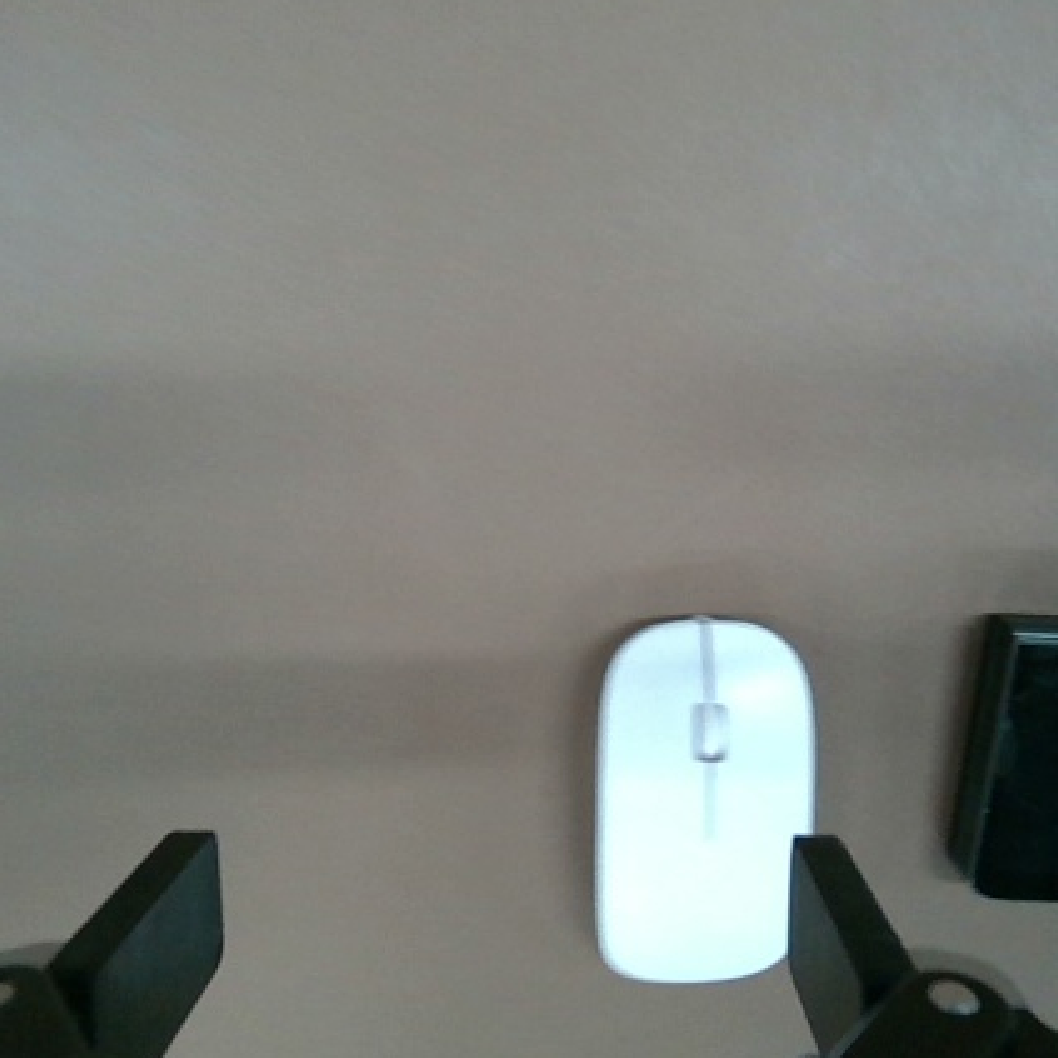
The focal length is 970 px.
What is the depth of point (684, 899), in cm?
26.1
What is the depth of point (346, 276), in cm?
24.4
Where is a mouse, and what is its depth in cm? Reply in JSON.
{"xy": [704, 724], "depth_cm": 25.0}
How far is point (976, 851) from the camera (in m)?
0.27
